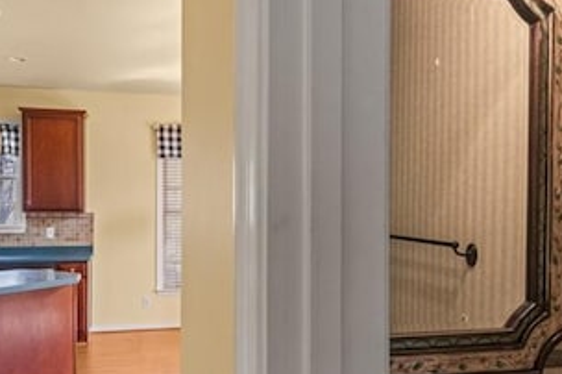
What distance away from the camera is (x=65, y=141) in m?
6.04

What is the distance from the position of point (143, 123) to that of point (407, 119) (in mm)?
5632

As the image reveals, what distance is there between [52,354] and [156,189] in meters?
2.77

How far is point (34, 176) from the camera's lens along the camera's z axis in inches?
235

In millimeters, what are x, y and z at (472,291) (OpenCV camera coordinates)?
(441, 241, 1323)

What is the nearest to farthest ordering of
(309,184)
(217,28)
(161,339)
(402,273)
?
(309,184), (217,28), (402,273), (161,339)

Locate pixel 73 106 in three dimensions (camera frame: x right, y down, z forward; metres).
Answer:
(-2.20, -0.84, 6.47)

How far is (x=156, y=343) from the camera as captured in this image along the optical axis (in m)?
5.80

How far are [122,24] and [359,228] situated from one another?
4205 mm

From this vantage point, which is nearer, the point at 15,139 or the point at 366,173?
the point at 366,173

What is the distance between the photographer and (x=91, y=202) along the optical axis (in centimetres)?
642

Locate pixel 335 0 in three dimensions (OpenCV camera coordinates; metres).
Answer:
(0.04, -0.13, 0.43)

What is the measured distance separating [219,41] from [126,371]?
464 cm

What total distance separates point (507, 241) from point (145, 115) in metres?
5.72

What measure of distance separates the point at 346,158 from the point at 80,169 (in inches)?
238

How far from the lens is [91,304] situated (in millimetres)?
6291

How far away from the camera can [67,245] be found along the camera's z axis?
6361mm

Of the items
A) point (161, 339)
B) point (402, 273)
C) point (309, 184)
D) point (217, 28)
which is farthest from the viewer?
point (161, 339)

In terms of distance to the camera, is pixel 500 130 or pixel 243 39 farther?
pixel 500 130

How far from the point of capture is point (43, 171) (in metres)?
5.97

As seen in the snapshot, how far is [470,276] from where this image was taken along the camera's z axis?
1.32m

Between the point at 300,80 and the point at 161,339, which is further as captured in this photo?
the point at 161,339

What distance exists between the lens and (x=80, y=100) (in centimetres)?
649
